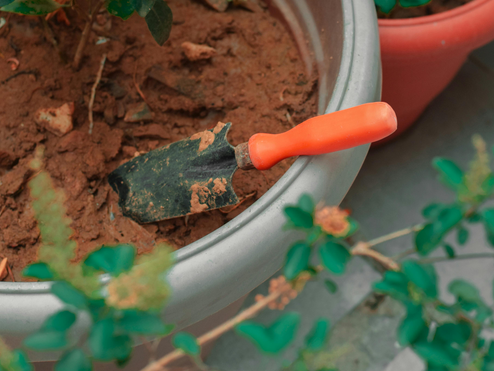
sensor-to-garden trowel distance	25 inches.
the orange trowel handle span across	1 inch.
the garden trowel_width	3 inches.
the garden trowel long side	10 inches.
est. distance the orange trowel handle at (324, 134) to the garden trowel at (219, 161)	5 inches.
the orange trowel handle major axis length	5 inches.
